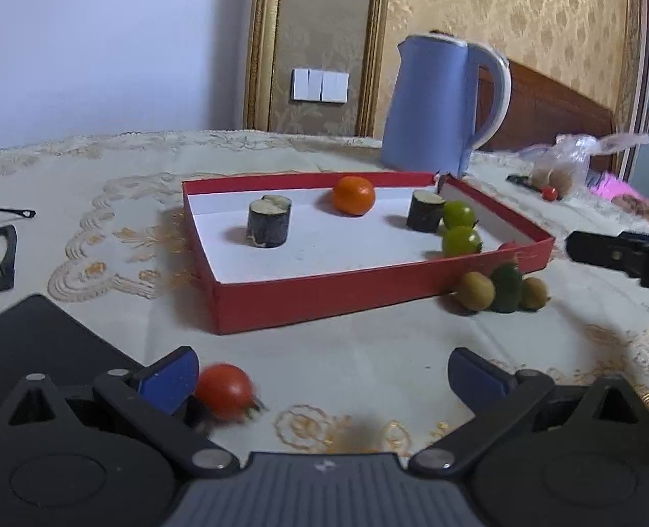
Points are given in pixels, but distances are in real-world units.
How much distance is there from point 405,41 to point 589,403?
0.618 metres

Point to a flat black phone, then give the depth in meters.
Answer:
(39,348), 0.161 meters

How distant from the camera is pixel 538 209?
1.698ft

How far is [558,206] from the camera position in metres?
0.555

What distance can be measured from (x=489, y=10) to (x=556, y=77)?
65.1cm

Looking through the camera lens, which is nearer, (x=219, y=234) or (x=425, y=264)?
(x=425, y=264)

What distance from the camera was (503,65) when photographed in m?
0.471

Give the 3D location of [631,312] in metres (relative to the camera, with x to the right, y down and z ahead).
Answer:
(0.293, 0.048, 0.274)

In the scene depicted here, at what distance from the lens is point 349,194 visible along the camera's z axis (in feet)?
1.234

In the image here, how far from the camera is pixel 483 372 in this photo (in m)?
0.107

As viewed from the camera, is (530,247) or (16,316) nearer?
(16,316)

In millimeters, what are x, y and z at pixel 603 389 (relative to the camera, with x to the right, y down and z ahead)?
(68, 31, 71)

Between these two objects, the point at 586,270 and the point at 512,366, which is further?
the point at 586,270

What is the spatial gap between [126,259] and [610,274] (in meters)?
0.485

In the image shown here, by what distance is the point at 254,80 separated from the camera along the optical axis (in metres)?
0.903

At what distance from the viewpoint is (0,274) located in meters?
0.220

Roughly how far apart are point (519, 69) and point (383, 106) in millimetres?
748

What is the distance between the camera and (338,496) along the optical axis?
53 millimetres
